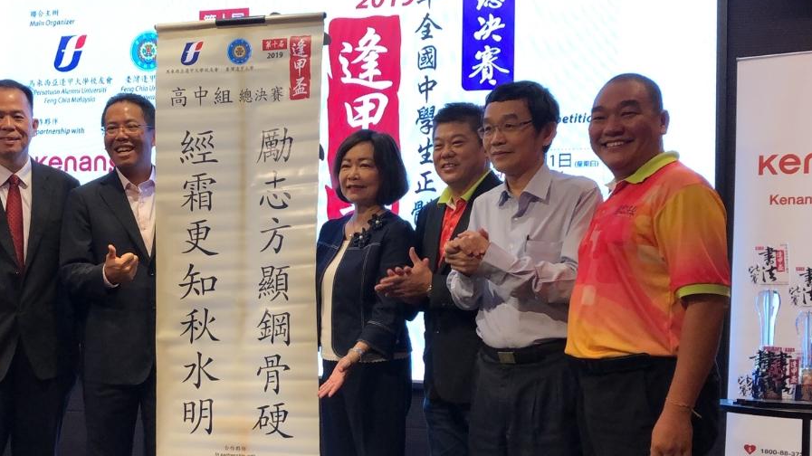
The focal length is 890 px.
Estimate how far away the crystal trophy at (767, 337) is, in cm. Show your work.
Edge pixels: (768, 288), (768, 399)
Actual size ≈ 38.2 cm
Apparent size = 399 - 288 = 111 px
Depth = focal length × actual size / apparent size = 890 × 38.2 / 111 = 306.3 cm
